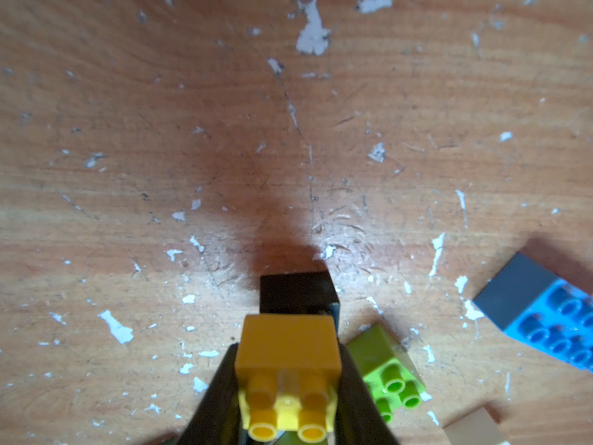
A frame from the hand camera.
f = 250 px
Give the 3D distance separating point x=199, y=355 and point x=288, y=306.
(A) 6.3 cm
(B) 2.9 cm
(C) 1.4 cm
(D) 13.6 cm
A
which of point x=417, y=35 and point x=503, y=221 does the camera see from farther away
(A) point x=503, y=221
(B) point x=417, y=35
A
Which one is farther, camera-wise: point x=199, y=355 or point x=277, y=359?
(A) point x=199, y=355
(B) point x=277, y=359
A
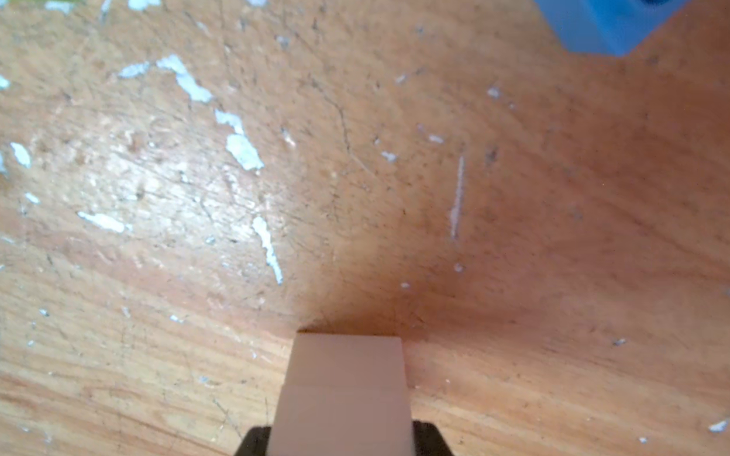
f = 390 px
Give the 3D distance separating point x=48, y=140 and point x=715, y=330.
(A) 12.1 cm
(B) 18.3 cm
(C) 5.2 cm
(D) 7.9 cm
B
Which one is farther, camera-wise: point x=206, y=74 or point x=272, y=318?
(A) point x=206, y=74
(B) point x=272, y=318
B
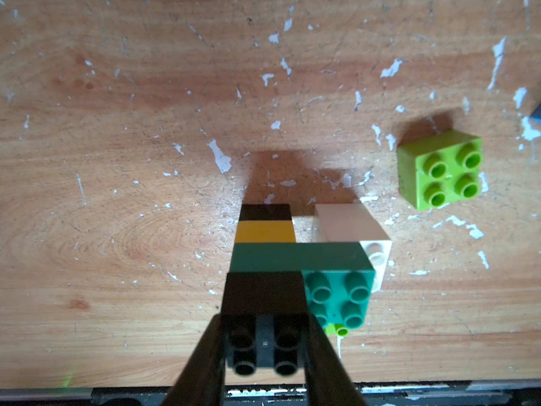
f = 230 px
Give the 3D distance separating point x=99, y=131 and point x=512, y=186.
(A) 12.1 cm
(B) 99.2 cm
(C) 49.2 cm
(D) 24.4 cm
D
